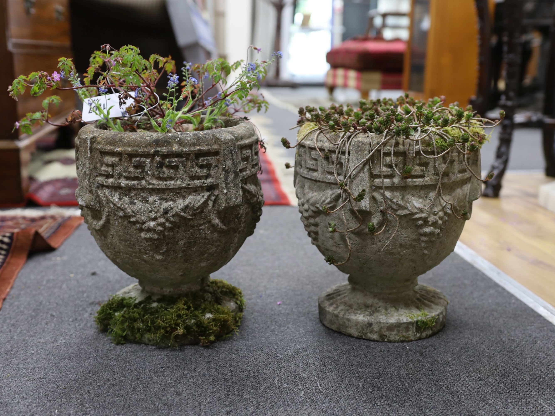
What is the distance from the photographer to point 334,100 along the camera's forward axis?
6.50m

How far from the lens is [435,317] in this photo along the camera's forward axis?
1305 mm

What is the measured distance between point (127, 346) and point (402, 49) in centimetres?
470

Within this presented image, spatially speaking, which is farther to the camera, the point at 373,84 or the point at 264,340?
the point at 373,84

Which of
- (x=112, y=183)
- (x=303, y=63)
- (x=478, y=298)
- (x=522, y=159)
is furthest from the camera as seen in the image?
(x=303, y=63)

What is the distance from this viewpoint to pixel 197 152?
1125 millimetres

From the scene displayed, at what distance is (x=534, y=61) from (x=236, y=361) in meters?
5.12

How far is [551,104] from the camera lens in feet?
9.49

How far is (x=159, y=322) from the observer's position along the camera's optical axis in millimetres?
1252

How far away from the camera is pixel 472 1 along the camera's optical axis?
369cm

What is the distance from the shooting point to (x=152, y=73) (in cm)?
126

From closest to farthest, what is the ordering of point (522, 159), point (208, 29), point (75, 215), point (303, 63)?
1. point (75, 215)
2. point (522, 159)
3. point (208, 29)
4. point (303, 63)

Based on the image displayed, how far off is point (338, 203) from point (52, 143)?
293 cm

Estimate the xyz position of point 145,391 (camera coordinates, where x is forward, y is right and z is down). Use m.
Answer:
(1.10, -0.26, 0.37)

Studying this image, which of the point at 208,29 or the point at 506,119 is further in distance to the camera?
the point at 208,29

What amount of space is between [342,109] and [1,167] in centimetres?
164

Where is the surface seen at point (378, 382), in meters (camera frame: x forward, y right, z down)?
(1.13, 0.21, 0.36)

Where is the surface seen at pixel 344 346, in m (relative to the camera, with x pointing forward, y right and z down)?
(1.26, 0.16, 0.32)

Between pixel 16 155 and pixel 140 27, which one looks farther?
pixel 140 27

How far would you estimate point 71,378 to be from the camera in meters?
1.14

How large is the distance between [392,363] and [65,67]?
3.09ft

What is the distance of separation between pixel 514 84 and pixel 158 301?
196 centimetres

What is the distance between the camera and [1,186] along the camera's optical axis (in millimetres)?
2347
